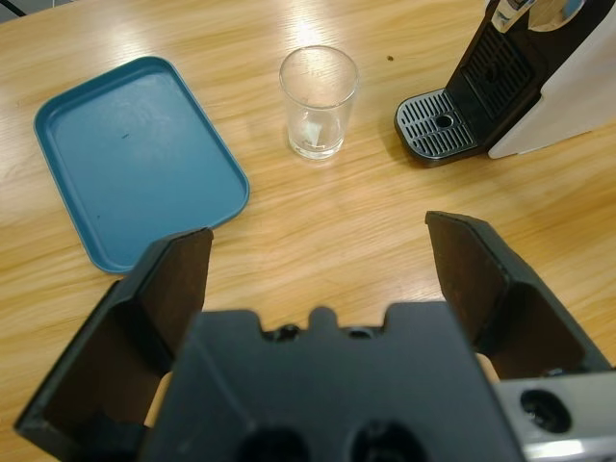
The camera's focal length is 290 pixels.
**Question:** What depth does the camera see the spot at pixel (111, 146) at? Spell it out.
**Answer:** Thirty-two centimetres

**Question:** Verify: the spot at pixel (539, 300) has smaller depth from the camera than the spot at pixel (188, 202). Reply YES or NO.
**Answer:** YES

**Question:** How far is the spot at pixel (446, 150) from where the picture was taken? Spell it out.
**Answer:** Thirty-one centimetres

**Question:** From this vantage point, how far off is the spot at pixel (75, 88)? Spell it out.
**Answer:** Thirty-two centimetres

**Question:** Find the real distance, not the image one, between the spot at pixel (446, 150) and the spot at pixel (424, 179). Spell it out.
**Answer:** Four centimetres

